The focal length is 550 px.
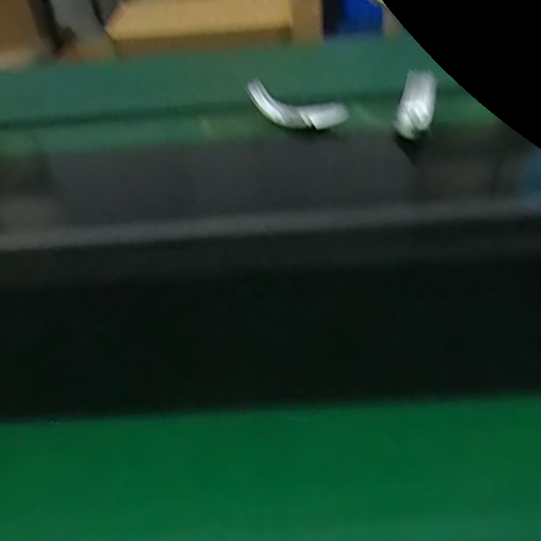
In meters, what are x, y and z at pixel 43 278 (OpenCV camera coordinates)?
(-0.521, 0.019, 1.269)

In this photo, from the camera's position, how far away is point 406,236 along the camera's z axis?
46.60 inches

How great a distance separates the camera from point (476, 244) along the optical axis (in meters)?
1.236

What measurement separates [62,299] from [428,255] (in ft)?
2.885

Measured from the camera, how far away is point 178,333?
54.51 inches

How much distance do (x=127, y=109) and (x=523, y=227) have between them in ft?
3.192

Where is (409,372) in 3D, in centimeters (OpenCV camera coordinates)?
(33.2, 24.3, 131.8)

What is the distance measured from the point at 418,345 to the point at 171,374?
67.7cm

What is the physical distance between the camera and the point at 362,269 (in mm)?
1198

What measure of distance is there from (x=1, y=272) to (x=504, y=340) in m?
1.182

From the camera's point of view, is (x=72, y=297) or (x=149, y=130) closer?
(x=72, y=297)

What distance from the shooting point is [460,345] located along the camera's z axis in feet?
4.347

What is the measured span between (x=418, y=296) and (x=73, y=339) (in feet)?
3.018

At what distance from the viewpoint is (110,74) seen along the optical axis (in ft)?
4.112

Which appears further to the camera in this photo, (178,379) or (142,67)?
(178,379)

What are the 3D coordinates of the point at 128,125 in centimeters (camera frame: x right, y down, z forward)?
(-38.2, -39.0, 148.7)

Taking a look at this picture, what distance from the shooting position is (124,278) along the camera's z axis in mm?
1262

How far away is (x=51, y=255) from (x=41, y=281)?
124 millimetres

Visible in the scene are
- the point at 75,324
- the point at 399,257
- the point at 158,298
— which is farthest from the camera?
the point at 75,324

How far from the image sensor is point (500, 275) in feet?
4.179

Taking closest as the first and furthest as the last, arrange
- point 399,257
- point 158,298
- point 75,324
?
point 399,257 → point 158,298 → point 75,324

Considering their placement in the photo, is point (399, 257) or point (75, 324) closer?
point (399, 257)

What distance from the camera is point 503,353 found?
132.9cm
